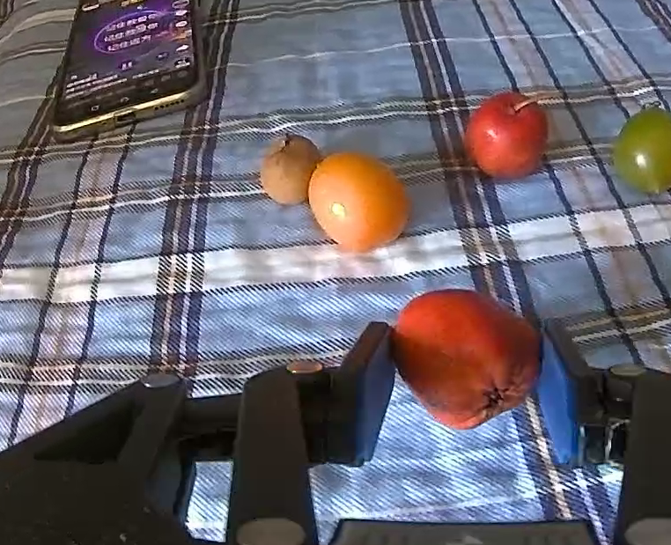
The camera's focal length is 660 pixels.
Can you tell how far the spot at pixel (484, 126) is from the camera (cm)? ~22.2 centimetres
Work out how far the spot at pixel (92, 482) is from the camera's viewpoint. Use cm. ~7.4 centimetres
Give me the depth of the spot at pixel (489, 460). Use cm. ~16.4 centimetres
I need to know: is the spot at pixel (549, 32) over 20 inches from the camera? No
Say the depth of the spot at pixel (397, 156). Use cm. ~24.9 centimetres
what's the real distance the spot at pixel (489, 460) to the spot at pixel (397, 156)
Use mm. ~128 millimetres
